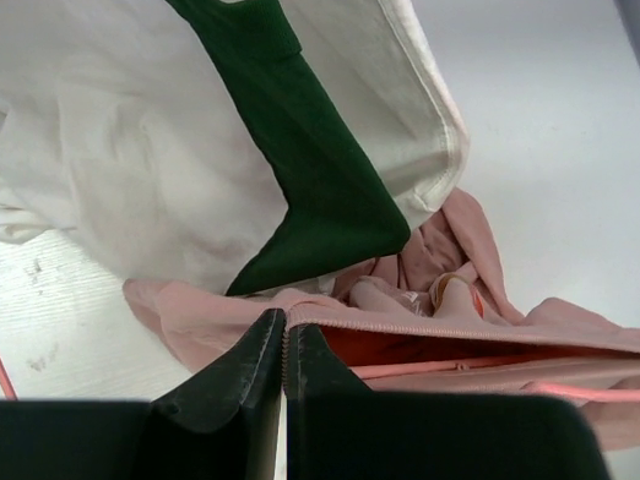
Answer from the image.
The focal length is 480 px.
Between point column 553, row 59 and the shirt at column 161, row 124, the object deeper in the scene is point column 553, row 59.
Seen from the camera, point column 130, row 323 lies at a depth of 17.8 in.
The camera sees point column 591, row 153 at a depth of 25.7 in.
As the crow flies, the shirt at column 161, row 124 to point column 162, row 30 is 6.9 in.
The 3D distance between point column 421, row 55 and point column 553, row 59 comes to 20.1 in.
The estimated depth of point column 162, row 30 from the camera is 10.4 in.
